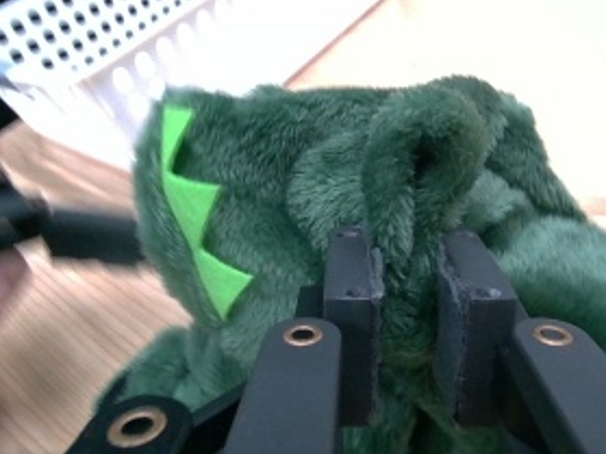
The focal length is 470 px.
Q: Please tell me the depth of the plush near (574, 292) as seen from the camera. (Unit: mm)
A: 86 mm
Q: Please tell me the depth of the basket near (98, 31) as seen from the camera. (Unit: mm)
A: 426 mm
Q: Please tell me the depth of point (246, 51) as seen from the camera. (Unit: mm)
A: 308 mm
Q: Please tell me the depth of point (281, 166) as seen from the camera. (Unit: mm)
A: 107 mm
